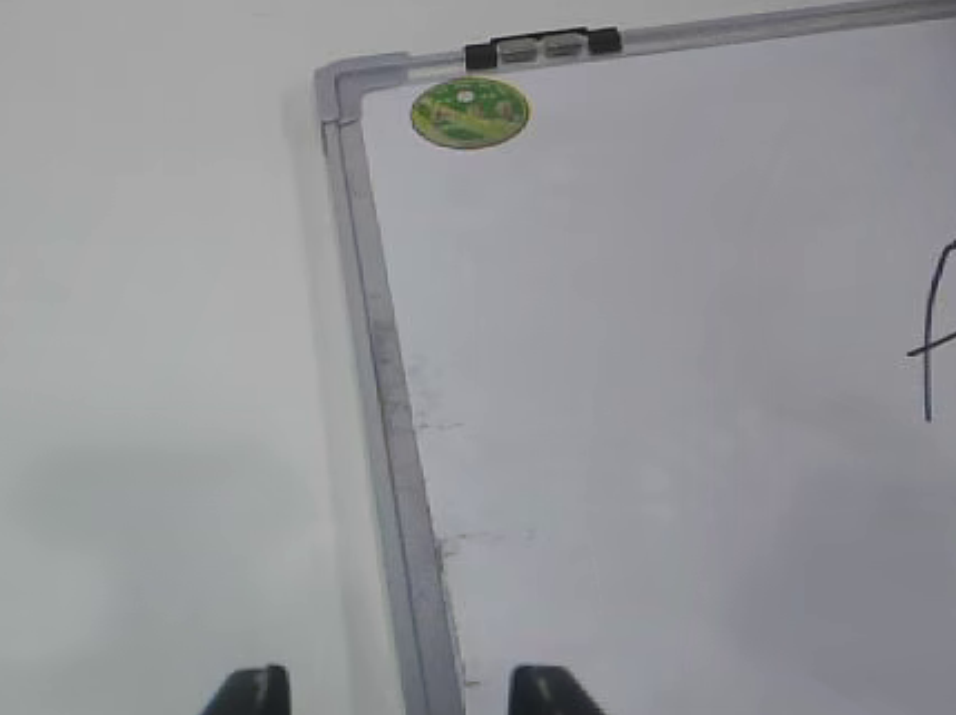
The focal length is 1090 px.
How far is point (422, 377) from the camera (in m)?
0.41
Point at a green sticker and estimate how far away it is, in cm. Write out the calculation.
Pixel: (462, 114)
Edge pixels: (413, 113), (529, 113)
Apparent span = 529 − 413 = 116 px
Real span ≈ 5.4 cm
Distance = focal length × real span / apparent span = 1090 × 5.4 / 116 = 50.7 cm
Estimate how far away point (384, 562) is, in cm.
36.3
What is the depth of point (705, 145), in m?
0.49
